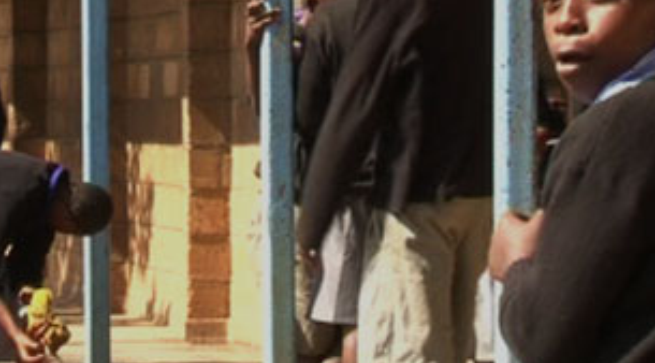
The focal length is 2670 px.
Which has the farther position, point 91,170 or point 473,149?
point 91,170

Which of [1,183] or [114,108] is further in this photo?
[114,108]

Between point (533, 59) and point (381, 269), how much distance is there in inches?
41.4

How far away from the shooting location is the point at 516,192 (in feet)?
19.5

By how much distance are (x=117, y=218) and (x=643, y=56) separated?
12310 mm

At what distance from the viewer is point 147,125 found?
15454 mm

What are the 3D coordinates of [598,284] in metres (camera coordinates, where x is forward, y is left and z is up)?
(3.78, -0.38, -0.15)

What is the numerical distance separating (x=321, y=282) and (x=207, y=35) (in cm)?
673

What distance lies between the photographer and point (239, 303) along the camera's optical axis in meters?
13.8

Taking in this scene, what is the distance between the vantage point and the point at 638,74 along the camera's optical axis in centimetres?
388

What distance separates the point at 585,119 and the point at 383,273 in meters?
3.06

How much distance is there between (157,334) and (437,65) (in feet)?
26.0

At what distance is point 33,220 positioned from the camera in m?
8.60

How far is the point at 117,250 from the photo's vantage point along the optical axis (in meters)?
16.1

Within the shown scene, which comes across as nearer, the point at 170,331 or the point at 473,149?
the point at 473,149

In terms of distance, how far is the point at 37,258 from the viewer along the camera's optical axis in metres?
8.83

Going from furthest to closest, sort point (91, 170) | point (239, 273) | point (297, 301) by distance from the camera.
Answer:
point (239, 273)
point (91, 170)
point (297, 301)

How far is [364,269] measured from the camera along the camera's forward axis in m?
7.05

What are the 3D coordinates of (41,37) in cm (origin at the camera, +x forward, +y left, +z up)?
(1765, 189, 95)

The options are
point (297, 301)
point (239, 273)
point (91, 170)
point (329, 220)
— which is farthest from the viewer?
point (239, 273)

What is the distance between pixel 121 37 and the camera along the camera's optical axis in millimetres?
15936

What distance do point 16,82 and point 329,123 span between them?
11.0 metres

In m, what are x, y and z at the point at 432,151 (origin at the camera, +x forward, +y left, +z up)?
(6.88, -0.27, 0.08)
